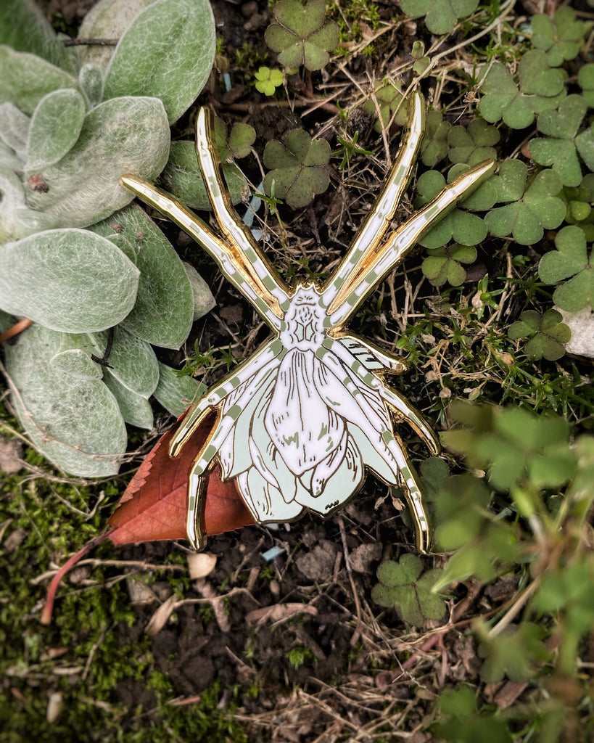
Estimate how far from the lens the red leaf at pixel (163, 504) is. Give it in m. 0.113 m from the camera.
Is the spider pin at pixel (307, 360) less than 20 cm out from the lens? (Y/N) Y.
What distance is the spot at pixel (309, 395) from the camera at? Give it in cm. I'd say 10.3 cm.
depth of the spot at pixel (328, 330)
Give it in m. Around 0.102 m.
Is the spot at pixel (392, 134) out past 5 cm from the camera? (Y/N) Y.
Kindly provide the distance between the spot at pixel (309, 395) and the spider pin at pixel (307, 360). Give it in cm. It comes to 0.4 cm.
